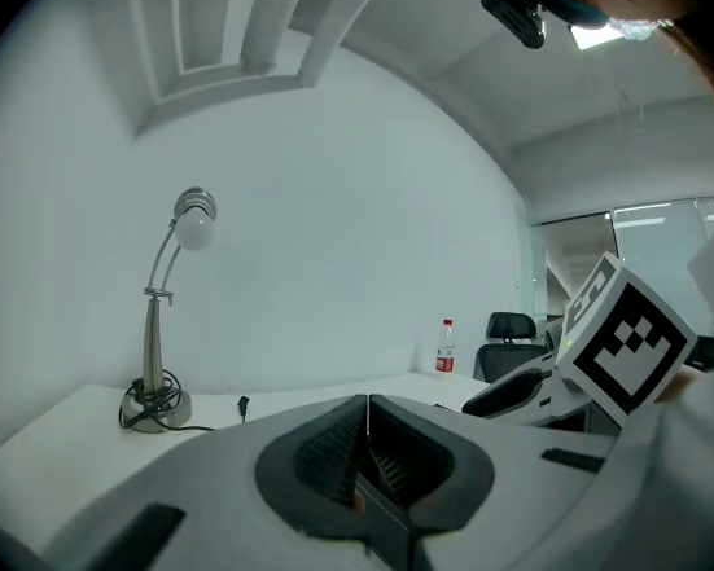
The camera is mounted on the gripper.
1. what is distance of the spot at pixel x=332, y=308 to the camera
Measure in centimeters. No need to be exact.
59 cm
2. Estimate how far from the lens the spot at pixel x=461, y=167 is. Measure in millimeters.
1042 mm
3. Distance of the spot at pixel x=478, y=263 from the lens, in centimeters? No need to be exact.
102 cm
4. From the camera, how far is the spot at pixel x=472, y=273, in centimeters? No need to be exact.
97 cm
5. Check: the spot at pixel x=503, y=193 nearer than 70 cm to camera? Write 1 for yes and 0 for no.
0
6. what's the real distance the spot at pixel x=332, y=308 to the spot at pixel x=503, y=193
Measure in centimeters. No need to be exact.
178 cm
